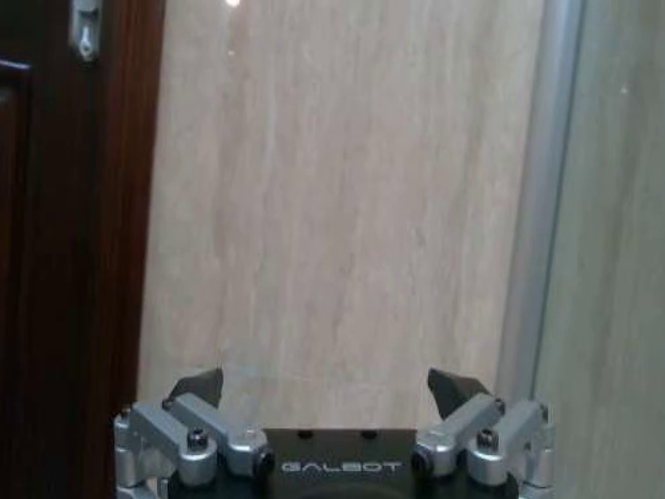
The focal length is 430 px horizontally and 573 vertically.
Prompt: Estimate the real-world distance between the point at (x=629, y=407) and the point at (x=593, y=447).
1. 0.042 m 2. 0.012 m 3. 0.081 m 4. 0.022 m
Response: 3.

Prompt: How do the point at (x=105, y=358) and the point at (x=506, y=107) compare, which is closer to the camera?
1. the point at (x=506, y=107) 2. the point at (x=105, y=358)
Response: 2.

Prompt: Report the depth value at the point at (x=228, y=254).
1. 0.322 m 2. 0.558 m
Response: 2.

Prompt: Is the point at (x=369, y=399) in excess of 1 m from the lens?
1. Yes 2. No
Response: 2.

